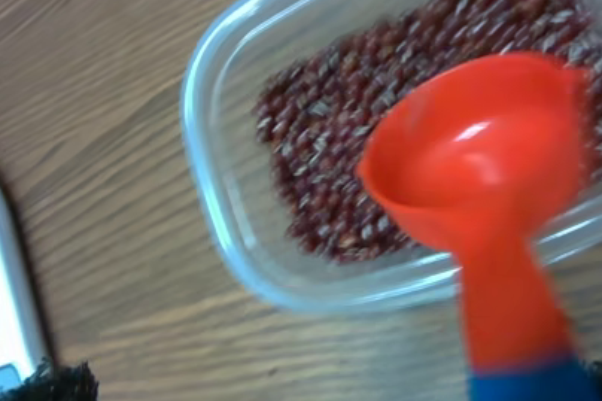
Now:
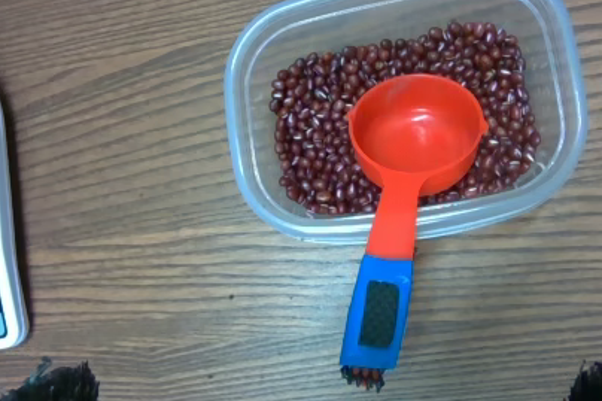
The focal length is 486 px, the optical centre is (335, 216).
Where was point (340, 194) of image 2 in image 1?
[368, 232]
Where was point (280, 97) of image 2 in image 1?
[267, 126]
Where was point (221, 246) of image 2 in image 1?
[249, 313]
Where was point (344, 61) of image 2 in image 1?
[339, 59]
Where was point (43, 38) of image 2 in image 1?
[29, 115]
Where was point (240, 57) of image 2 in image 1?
[197, 88]
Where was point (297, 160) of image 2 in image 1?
[304, 201]
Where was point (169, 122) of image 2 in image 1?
[166, 179]
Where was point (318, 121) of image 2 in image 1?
[322, 143]
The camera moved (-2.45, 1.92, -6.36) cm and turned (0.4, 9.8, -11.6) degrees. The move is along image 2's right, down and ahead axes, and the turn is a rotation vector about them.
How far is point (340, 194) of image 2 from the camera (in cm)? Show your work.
In image 1: (368, 232)
Lens distortion: small
With the camera's turn undone = (368, 232) rotated by (-0.4, -9.8, 11.6) degrees = (281, 233)
Shift in x = 281 - 340 = -59 px
Pixels from centre = 281 - 335 = -54 px
Depth = (focal length * move right - pixels from centre * move ahead) / shift = (486 * (-2.45) - (-54) * (-6.36)) / (-59) = (-1190.7 - 343.44) / (-59) = -1534.14 / (-59) = 26.0 cm
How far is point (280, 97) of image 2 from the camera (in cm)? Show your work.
In image 1: (267, 126)
Lens distortion: small
With the camera's turn undone = (267, 126) rotated by (-0.4, -9.8, 11.6) degrees = (200, 105)
Shift in x = 200 - 280 = -80 px
Pixels from centre = 200 - 335 = -135 px
Depth = (focal length * move right - pixels from centre * move ahead) / shift = (486 * (-2.45) - (-135) * (-6.36)) / (-80) = (-1190.7 - 858.6) / (-80) = -2049.3 / (-80) = 25.6 cm
